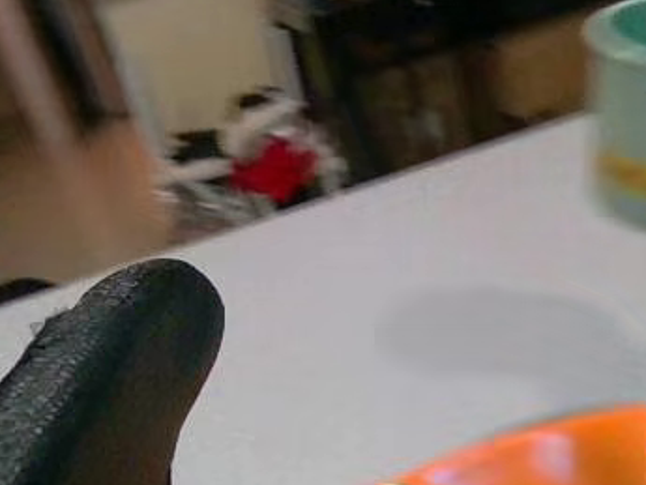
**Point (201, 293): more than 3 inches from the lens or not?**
yes

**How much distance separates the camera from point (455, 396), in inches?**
15

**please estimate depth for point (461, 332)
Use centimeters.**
44

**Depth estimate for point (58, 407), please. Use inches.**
3

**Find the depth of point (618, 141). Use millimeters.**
291

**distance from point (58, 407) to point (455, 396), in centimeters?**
34

